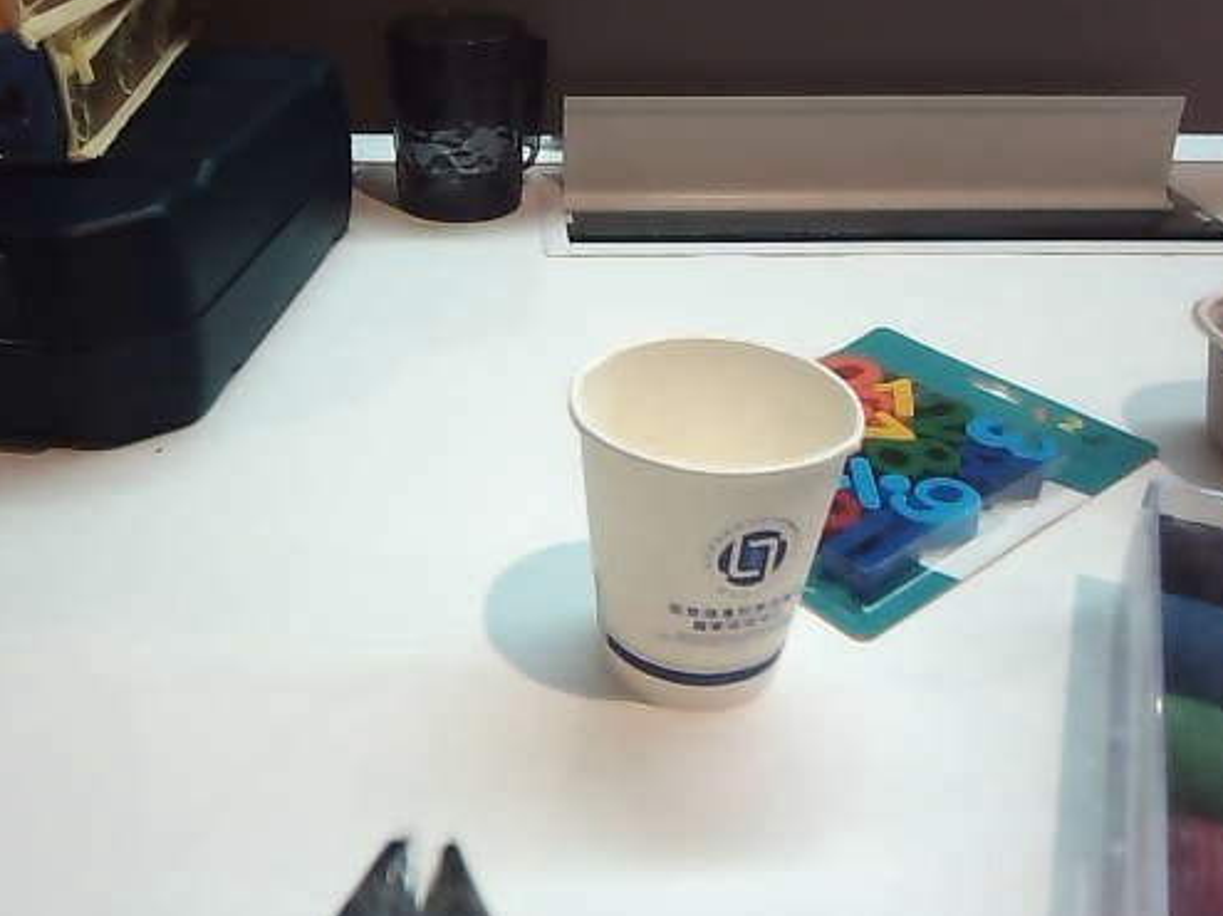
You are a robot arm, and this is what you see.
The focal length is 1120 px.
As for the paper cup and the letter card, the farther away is the letter card.
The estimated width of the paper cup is 0.06 m.
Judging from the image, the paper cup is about 0.10 m long.
